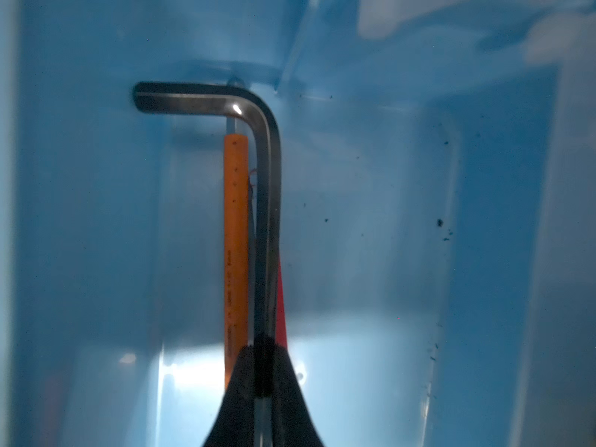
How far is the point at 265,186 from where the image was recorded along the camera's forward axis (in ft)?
0.276

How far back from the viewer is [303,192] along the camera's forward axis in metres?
0.117

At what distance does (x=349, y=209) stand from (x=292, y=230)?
0.094 feet

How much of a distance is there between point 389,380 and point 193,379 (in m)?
0.097

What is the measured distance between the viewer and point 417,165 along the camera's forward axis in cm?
12.9

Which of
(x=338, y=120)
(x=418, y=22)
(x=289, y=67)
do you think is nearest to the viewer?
(x=418, y=22)

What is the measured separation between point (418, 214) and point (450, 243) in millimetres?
23

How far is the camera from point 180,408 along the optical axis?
4.39 inches

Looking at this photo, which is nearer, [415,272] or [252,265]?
[252,265]

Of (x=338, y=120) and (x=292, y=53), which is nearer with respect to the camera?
(x=292, y=53)

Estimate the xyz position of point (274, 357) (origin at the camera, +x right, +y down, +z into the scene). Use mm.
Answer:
(-9, 43, 86)

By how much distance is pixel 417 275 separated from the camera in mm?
135

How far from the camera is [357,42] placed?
0.074 meters

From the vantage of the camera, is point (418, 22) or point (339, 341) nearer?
point (418, 22)

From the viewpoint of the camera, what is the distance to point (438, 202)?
134mm

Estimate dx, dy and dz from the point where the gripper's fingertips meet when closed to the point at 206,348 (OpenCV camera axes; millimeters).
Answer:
(-29, 6, 18)

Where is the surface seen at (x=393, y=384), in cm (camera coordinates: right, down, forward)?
(4.7, 7.7, 13.7)

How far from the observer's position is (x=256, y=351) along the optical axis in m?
0.090

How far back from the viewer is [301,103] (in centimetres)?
11.3

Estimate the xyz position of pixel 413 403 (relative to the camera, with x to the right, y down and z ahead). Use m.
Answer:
(0.058, 0.087, 0.140)

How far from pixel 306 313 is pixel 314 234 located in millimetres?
36

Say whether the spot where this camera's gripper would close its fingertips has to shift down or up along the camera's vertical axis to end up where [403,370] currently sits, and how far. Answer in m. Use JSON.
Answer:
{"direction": "down", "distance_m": 0.021}

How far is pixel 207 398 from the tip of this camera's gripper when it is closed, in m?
0.045

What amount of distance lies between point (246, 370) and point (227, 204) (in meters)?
0.058

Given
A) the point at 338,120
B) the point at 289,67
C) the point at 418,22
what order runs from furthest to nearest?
the point at 338,120 > the point at 289,67 > the point at 418,22

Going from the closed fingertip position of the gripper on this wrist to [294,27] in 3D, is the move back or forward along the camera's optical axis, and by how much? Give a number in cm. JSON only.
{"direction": "back", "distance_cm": 2.5}

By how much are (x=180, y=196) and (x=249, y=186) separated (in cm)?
3.1
